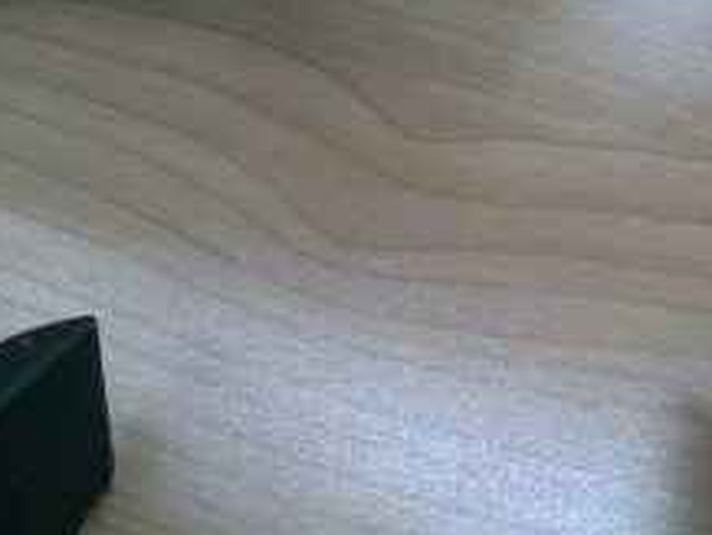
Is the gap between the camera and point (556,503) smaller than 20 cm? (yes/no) yes
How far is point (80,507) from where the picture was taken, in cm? 8.3 cm
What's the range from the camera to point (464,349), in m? 0.116 m
